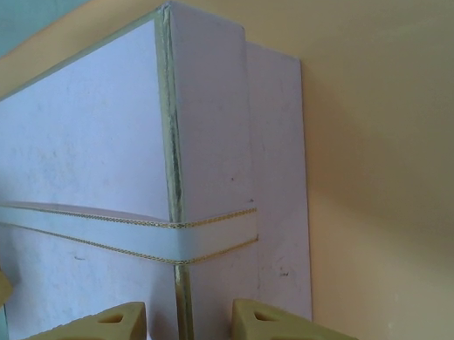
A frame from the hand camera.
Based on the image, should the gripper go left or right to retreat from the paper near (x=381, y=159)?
left
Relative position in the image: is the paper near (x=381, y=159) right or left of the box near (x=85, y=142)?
right
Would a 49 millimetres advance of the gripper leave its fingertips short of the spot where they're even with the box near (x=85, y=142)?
nope
